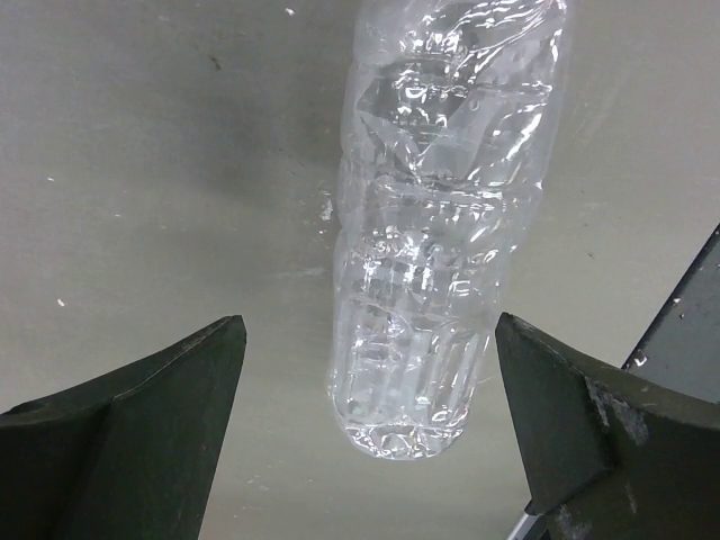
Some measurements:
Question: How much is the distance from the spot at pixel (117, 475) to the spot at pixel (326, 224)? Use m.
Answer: 0.127 metres

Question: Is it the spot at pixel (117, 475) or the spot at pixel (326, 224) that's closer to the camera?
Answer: the spot at pixel (117, 475)

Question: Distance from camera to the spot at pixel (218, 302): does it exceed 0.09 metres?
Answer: yes

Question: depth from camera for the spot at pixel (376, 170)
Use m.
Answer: 0.164 metres

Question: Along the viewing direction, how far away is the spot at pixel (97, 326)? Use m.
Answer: 0.214 metres

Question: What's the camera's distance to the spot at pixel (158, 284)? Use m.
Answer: 0.202 metres

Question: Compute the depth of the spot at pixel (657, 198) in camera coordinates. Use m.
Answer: 0.182 metres

